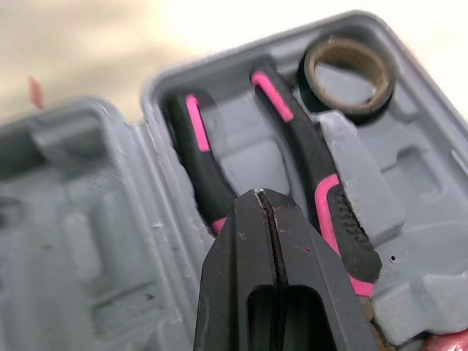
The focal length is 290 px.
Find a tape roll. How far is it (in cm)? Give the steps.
Location: (348, 54)
Edges: (300, 67), (392, 91)
Apparent span = √((392 − 300)² + (91 − 67)²) = 95 px
Physical span ≈ 4.3 cm
Depth = focal length × physical span ÷ apparent span = 290 × 4.3 ÷ 95 = 13.1 cm
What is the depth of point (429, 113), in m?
0.12
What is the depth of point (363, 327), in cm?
5.1
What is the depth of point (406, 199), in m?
0.12
